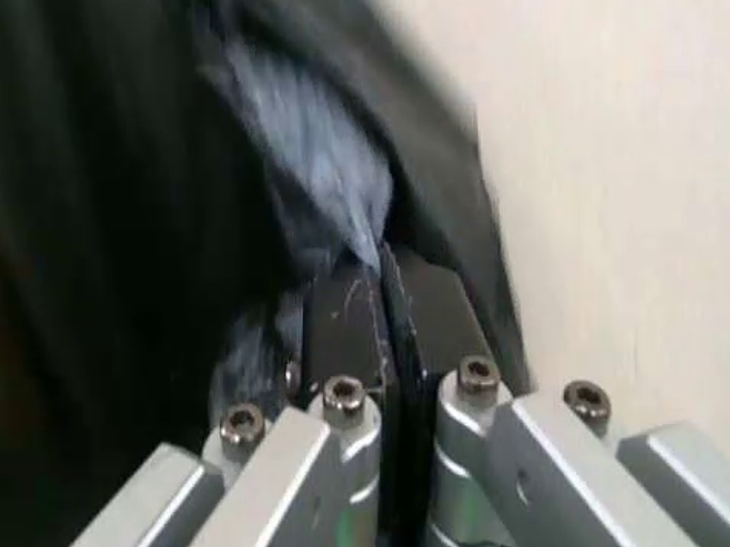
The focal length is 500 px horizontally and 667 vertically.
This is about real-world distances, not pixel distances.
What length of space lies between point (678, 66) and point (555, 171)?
6.6 centimetres

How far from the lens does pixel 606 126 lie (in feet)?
0.88

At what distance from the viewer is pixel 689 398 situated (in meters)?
0.33

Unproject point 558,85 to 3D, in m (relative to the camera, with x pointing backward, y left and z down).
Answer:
(-0.262, -0.098, -0.073)

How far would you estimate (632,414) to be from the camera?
13.20 inches

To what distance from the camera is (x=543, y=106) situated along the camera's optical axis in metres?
0.27

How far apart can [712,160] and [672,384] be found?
11.0 centimetres

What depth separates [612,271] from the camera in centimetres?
29.9

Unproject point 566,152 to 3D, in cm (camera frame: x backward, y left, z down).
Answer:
(-27.5, -10.6, -4.9)

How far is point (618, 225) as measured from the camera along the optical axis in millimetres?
289

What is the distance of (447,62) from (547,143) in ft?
0.21

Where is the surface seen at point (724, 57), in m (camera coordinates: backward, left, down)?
(-0.255, -0.173, -0.079)

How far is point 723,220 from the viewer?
0.937 ft

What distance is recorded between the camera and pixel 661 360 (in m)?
0.32

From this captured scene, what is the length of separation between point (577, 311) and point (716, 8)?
0.13 meters

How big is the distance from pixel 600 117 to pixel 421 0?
0.339 ft

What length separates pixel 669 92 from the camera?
262 mm
